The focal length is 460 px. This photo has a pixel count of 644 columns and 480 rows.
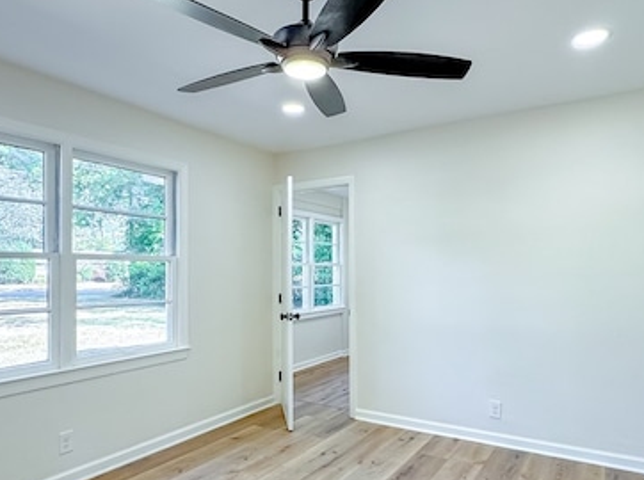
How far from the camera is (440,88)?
9.90ft

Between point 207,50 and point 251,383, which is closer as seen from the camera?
point 207,50

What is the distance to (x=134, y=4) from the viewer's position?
2128 millimetres

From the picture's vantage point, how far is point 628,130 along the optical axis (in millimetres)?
3087

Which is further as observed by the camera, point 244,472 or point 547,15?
point 244,472

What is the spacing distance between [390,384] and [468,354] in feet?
2.46

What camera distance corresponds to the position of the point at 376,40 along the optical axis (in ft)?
7.80

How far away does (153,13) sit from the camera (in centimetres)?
219

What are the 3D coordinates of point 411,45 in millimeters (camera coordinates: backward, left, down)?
(-2422, -459, -975)

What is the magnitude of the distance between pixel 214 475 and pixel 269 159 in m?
2.91

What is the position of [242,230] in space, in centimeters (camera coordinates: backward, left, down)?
(-430, 72, -7)

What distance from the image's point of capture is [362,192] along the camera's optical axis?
4.15 meters

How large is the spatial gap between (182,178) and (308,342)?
3449 millimetres

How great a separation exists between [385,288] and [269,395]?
162 centimetres

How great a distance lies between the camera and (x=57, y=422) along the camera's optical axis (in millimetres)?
2815

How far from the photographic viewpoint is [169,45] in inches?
97.2

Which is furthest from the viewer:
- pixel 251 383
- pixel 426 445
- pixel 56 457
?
pixel 251 383

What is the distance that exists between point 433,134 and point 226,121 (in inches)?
65.3

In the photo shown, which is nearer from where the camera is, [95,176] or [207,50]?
[207,50]

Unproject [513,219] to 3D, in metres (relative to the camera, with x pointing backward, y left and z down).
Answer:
(-3.46, -1.43, -0.14)

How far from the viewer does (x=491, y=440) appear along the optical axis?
3426mm

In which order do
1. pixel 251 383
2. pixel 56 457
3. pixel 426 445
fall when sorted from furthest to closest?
pixel 251 383
pixel 426 445
pixel 56 457

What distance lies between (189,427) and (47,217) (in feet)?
6.22
